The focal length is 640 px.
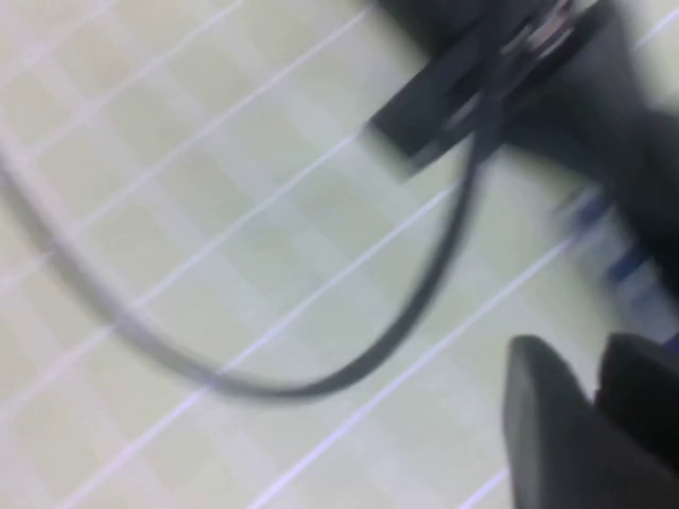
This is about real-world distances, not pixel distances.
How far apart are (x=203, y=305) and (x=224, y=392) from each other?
3.8 cm

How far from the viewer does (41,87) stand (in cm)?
32.2

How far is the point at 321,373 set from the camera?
10.05 inches

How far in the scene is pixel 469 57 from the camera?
0.600ft

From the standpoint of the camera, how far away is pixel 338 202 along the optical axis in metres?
0.28

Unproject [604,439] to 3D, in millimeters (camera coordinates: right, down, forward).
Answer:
(31, 20, 75)

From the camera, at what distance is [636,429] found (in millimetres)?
104

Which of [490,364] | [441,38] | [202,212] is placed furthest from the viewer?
[202,212]

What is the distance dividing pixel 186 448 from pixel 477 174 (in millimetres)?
164

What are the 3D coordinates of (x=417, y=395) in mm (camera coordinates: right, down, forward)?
(31, 49, 247)

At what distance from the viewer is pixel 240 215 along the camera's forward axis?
28.4cm

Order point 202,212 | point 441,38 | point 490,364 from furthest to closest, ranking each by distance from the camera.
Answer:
point 202,212
point 490,364
point 441,38

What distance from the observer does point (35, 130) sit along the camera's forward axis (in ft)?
1.03

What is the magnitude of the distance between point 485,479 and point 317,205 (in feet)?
0.42

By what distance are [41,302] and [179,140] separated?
9.5cm

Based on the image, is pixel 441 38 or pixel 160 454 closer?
pixel 441 38

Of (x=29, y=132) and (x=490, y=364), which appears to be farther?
(x=29, y=132)

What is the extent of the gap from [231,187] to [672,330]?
18.8 centimetres

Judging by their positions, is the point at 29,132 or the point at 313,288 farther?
the point at 29,132

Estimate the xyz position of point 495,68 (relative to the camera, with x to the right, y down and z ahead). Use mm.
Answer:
(46, -58, 189)

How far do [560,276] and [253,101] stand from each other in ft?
0.52

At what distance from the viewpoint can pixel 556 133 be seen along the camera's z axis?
0.667ft

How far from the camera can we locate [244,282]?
0.27m
